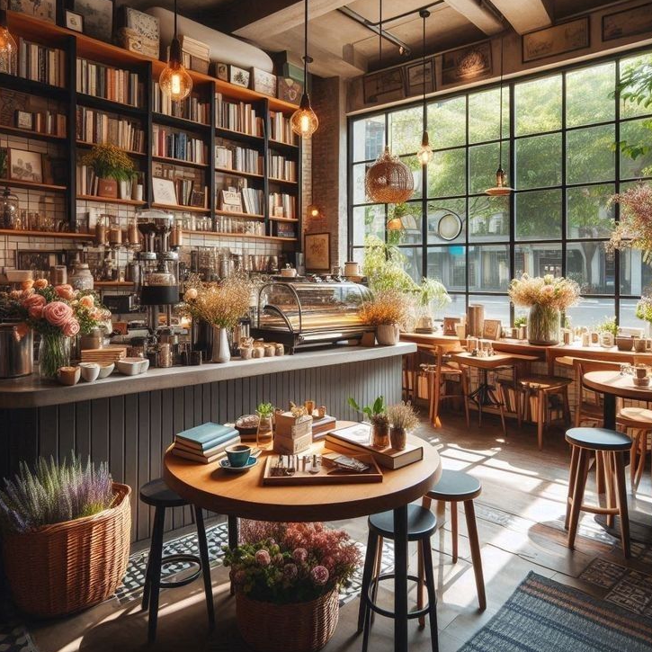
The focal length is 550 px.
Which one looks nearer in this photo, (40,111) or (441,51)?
(40,111)

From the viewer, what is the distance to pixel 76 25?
16.5ft

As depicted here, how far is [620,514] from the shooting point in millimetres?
3202

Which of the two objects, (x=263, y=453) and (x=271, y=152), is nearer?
(x=263, y=453)

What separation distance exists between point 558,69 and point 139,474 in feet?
19.5

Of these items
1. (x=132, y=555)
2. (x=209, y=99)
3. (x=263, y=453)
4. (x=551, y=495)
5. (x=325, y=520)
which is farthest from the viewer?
(x=209, y=99)

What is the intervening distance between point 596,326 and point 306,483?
498 cm

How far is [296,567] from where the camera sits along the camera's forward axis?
218cm

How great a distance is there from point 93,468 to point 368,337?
7.64ft

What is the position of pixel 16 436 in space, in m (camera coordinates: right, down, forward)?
(-1.53, 0.55, 2.74)

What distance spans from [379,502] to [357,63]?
271 inches

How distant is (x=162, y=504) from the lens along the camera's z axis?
7.96 feet

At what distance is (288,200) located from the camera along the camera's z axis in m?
7.29

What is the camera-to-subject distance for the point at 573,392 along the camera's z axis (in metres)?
6.02

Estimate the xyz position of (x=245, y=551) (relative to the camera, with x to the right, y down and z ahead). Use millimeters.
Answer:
(-328, 926, 2262)

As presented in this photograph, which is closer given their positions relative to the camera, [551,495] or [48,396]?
[48,396]

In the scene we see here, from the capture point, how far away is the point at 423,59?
6.77m

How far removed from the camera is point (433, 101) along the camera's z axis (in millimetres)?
7089

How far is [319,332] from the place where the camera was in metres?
4.08

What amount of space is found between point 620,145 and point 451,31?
2.51 meters

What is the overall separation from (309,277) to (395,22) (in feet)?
12.8

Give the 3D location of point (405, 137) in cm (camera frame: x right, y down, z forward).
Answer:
(107, -256, 748)

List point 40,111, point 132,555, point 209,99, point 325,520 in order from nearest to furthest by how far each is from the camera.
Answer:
point 325,520 → point 132,555 → point 40,111 → point 209,99
